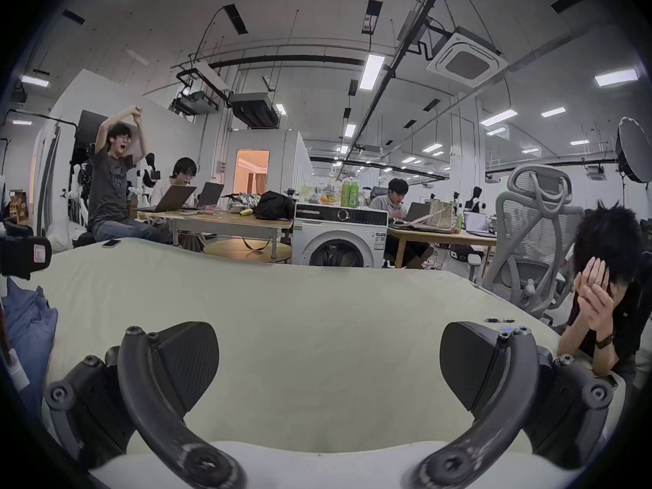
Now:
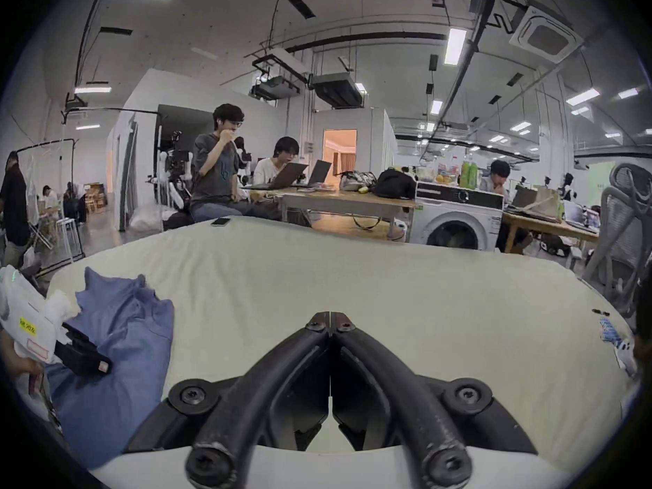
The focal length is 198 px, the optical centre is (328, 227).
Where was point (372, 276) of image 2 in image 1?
[216, 296]
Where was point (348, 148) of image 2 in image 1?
[262, 168]
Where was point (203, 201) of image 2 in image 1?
[104, 221]
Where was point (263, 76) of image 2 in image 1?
[185, 90]
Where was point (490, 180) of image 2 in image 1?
[388, 198]
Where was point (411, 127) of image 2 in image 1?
[327, 150]
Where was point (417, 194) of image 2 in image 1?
[296, 215]
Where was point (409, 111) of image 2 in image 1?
[326, 133]
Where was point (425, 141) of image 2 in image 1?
[340, 163]
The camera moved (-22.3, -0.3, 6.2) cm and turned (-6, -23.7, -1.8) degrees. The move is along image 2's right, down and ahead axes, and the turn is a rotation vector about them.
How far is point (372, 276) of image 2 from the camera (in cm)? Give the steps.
Same point in image 1: (216, 296)
Lens distortion: too large to triangulate
Estimated depth ≈ 53.1 cm
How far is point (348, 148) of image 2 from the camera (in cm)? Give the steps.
Same point in image 1: (262, 168)
Lens distortion: small
Corrected for the turn = (262, 168) rotated by (6, 23.7, 1.8) degrees = (348, 147)
Shift in y = 147 - 148 = -1 px, too small to triangulate
Estimated depth ≈ 625.7 cm
